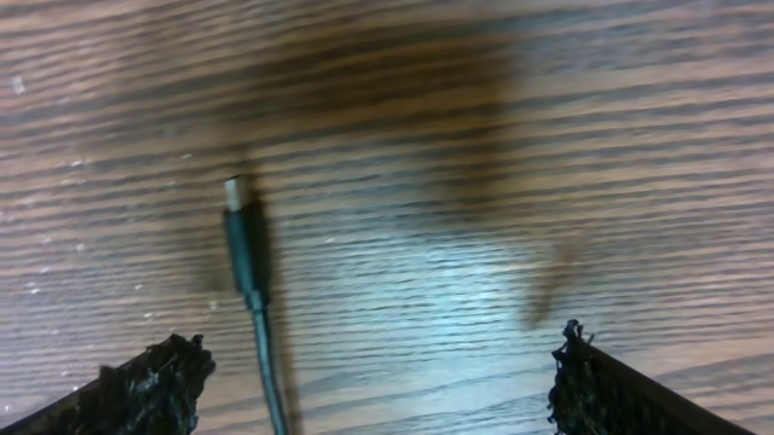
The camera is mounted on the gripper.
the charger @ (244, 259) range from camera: 3.7 in.
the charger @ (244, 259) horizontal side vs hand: Left.
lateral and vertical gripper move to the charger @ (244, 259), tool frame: 1.3 in left, 0.9 in up.
